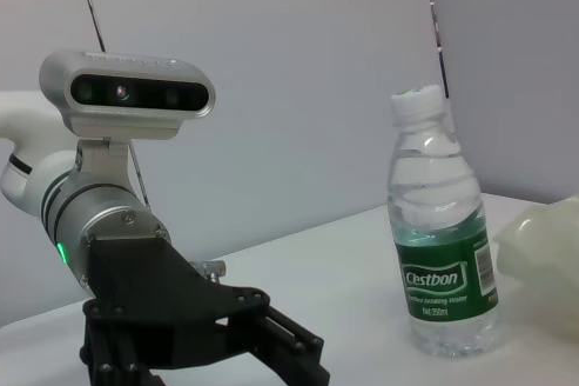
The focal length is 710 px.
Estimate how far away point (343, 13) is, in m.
0.87
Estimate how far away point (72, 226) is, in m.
0.40
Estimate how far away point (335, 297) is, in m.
0.65
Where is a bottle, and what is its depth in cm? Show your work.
Pixel: (439, 223)
Edges: (412, 91), (465, 355)
Apparent size = √((465 − 412)² + (355 − 91)²) = 269 px
True size ≈ 17.6 cm
Distance = focal length × true size ÷ apparent size = 710 × 17.6 ÷ 269 = 46.5 cm
